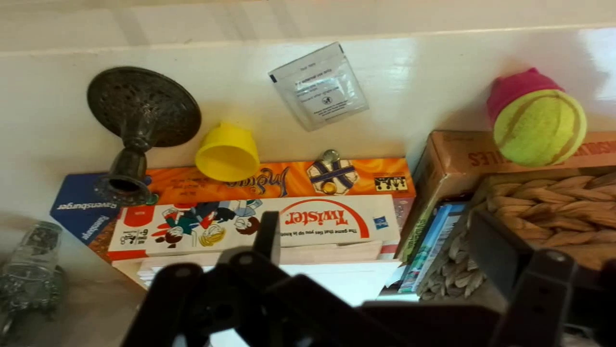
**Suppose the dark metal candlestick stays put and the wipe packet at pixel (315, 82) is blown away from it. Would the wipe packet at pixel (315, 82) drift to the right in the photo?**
Yes

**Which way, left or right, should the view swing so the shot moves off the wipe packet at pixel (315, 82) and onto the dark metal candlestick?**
Left

